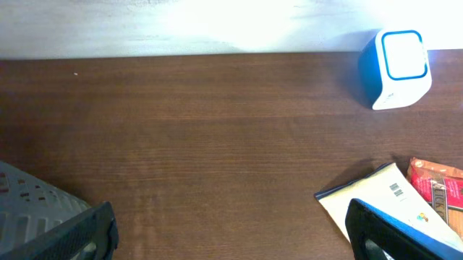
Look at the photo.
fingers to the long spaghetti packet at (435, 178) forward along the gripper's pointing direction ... 22.2 centimetres.
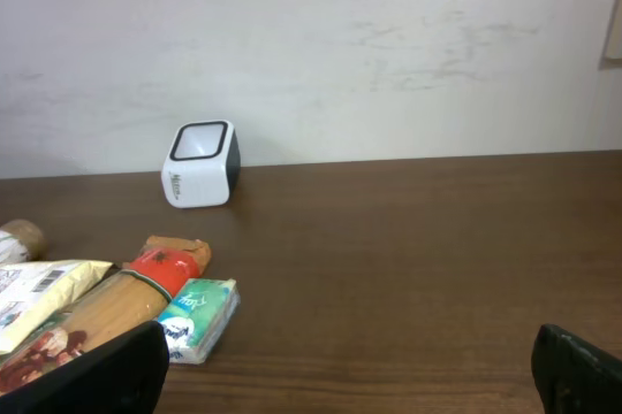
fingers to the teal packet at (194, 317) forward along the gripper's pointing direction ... 16.5 centimetres.
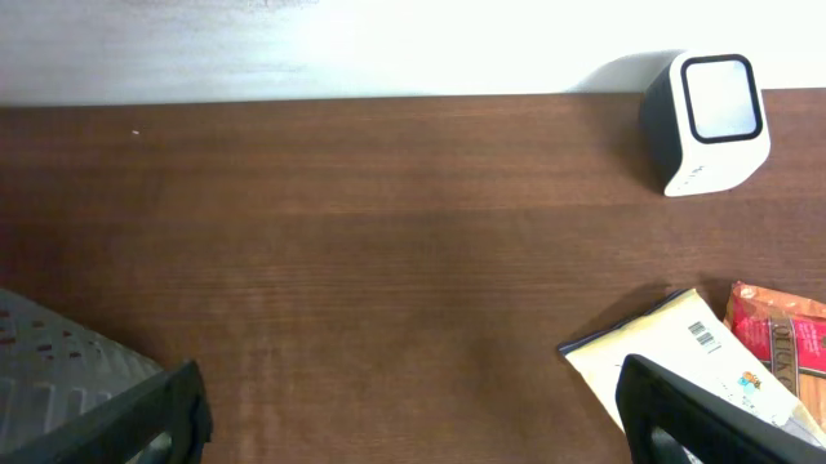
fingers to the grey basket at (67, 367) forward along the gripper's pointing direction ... 9.3 centimetres.
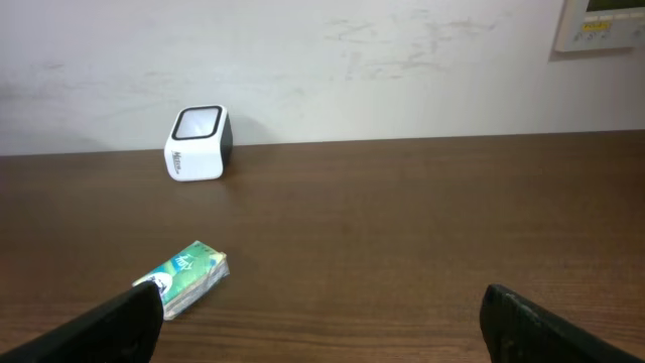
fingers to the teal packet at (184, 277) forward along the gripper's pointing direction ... 16.7 centimetres.
